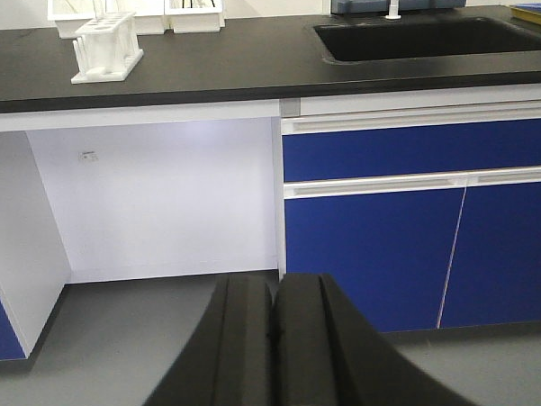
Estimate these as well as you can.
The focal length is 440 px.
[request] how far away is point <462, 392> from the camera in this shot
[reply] The camera is 1.150 m from point <462, 392>.
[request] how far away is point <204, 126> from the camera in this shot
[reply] The camera is 1.254 m from point <204, 126>.
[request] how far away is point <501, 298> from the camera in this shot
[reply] The camera is 1.141 m from point <501, 298>.
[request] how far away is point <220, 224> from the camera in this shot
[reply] The camera is 1.426 m from point <220, 224>.
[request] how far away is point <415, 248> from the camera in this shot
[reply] The camera is 1.047 m from point <415, 248>.
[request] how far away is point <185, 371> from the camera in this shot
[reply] The camera is 0.078 m from point <185, 371>.
